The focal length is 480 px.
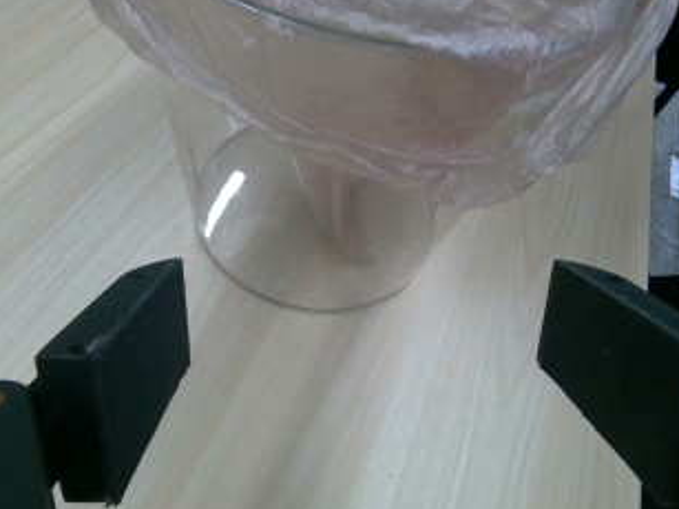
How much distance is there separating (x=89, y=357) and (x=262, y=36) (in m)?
0.091

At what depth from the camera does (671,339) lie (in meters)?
0.071

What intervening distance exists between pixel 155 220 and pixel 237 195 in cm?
4.8

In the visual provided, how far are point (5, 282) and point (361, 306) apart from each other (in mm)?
176

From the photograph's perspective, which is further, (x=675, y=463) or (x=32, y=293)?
(x=32, y=293)

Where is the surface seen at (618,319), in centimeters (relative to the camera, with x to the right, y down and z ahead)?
(4.6, 1.1, 8.1)

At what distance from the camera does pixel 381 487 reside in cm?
20.5

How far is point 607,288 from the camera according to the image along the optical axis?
84mm

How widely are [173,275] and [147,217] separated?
0.604 feet

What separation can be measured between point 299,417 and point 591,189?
0.246m

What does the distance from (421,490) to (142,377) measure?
0.547 ft

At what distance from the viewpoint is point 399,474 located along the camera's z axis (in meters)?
0.209

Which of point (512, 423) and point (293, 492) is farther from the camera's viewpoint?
point (512, 423)

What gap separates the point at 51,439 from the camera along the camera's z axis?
64 mm

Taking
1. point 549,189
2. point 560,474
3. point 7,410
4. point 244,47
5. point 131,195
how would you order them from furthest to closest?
point 549,189 → point 131,195 → point 560,474 → point 244,47 → point 7,410

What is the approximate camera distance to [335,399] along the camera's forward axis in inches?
8.77

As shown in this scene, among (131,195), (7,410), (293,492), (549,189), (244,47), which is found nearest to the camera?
(7,410)

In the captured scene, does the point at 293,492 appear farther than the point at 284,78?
Yes

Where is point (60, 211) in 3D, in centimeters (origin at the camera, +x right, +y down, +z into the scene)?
(-15.1, -2.3, 25.3)

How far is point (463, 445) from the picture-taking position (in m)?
0.221

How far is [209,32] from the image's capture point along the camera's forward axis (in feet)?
0.434

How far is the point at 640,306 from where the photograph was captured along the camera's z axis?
3.08 inches

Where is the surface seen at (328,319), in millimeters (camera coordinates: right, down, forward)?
(-6, 33, 244)
